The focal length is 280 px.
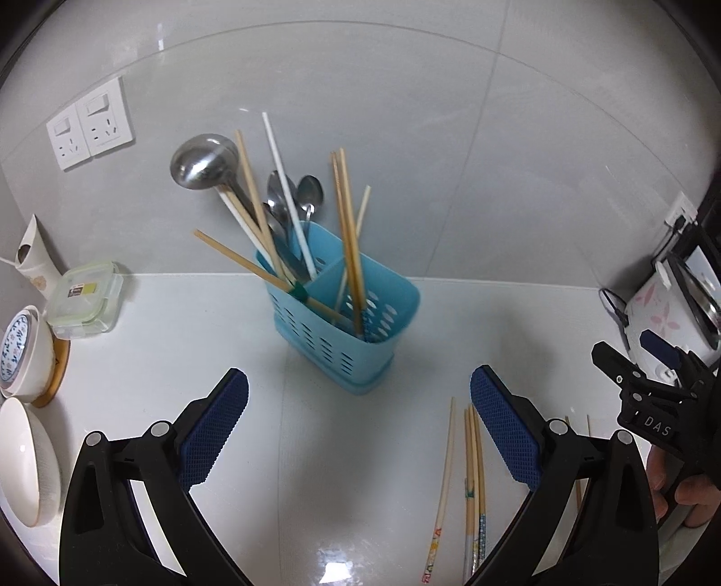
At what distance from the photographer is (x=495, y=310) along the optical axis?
1.340 ft

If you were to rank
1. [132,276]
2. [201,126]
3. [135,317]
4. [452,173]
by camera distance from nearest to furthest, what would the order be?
[201,126] → [452,173] → [135,317] → [132,276]

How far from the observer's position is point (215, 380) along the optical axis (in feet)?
1.01

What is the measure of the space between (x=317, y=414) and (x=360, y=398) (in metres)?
0.06

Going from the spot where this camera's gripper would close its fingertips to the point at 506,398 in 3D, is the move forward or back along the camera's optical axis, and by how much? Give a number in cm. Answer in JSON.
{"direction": "back", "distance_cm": 4.9}

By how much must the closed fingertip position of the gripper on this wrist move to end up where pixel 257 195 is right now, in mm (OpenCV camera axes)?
(-90, -125, 96)

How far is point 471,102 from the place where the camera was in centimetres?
21.0

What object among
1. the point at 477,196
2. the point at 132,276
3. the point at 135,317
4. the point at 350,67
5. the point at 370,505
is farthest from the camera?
the point at 132,276

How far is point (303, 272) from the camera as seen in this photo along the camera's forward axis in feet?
1.00

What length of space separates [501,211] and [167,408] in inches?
19.99

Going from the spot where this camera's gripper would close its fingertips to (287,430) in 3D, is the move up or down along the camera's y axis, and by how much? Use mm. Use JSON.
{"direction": "down", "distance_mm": 118}

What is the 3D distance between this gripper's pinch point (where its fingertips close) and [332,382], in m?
0.21

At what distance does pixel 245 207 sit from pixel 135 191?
206 mm

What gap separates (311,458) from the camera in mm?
266

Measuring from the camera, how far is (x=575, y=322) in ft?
1.34

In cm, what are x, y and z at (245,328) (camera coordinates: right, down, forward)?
(-15.2, 4.3, 35.6)

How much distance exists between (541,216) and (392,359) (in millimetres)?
295

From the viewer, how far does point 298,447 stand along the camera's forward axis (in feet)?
0.89

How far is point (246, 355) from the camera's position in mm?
333

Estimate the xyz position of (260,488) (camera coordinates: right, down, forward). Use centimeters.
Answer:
(-10.6, 21.0, 23.7)

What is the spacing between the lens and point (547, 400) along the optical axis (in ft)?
1.05

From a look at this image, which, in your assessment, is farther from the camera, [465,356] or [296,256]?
[465,356]

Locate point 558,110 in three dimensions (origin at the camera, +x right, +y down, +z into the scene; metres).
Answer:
(0.226, -0.210, 0.196)

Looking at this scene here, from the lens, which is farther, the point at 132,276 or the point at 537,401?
the point at 132,276

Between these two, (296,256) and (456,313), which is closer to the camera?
(296,256)

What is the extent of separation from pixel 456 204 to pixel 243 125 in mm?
264

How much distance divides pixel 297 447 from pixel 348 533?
4.58 inches
